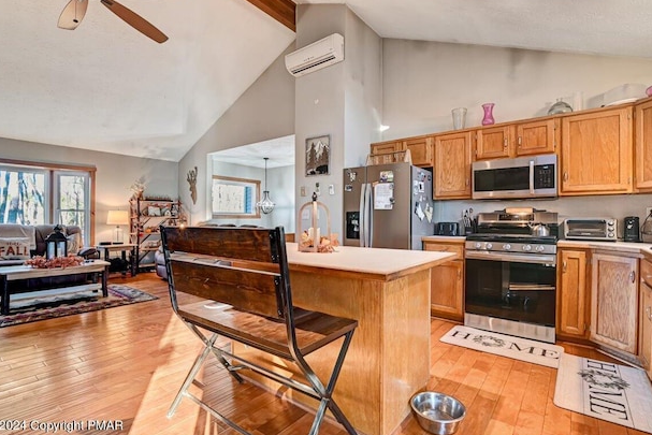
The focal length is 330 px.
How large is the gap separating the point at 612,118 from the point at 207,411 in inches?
145

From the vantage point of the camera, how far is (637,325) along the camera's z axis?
2306 millimetres

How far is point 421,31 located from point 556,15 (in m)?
1.52

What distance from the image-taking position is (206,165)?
672cm

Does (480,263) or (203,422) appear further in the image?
(480,263)

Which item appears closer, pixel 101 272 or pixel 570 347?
pixel 570 347

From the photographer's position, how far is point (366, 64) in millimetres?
4194

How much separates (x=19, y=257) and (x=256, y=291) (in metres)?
5.34

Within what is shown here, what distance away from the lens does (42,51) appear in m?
4.08

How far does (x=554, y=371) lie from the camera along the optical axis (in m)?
2.28

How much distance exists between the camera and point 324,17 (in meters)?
4.05

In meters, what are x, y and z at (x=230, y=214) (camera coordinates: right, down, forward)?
(-2.28, -0.08, 7.80)

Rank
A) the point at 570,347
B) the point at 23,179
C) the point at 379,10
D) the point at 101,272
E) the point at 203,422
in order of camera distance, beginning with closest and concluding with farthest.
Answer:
the point at 203,422, the point at 570,347, the point at 379,10, the point at 101,272, the point at 23,179

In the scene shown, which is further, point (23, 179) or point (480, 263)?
point (23, 179)

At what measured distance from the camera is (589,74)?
306 centimetres

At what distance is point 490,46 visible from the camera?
3.63m

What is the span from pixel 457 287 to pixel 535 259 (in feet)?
2.51

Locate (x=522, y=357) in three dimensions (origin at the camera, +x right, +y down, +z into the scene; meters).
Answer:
(1.52, 1.08, 2.51)

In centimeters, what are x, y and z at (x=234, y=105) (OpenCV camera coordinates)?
(-170, -209, 610)

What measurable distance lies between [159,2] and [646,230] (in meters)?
5.62

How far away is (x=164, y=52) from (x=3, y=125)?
2.83 meters

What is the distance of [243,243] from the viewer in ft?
4.03

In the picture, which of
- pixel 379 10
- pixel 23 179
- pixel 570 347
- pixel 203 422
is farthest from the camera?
pixel 23 179
